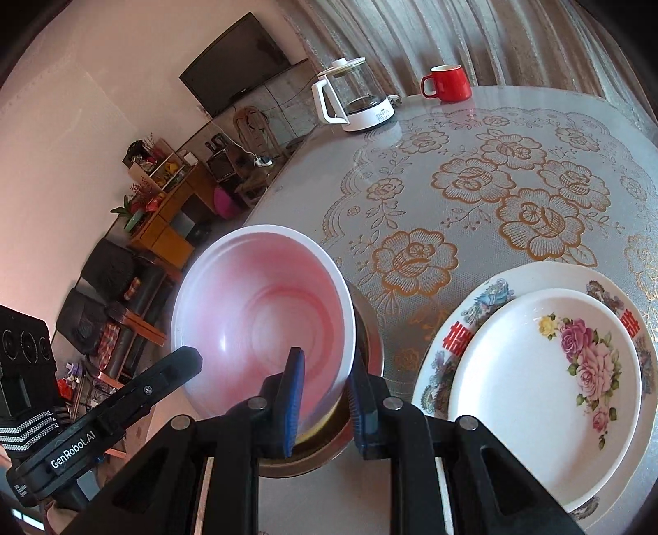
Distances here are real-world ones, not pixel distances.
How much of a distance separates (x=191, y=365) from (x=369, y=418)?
0.355ft

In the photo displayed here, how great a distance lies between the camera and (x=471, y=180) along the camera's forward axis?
265 millimetres

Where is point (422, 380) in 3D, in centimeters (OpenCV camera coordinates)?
(6.1, 5.7, 14.0)

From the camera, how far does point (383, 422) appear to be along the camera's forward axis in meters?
0.074

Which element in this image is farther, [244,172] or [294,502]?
[244,172]

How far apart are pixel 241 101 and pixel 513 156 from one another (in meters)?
2.245

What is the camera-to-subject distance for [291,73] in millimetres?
1393

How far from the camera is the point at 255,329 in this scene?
170 millimetres

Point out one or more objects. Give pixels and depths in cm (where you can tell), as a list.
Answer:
- larger patterned plate [464,329]: 14.8 cm
- small flowered plate [547,370]

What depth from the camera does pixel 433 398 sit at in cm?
13.4

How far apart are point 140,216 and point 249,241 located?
276.9cm

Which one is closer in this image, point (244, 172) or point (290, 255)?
point (290, 255)

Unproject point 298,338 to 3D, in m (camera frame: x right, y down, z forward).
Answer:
(-0.016, 0.033, 0.160)

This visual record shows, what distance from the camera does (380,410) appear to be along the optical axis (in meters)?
0.077

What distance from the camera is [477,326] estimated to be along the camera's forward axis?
0.147m

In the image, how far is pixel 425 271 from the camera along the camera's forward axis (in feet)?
0.757

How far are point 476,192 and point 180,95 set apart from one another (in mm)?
2768

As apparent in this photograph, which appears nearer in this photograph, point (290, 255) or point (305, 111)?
point (290, 255)
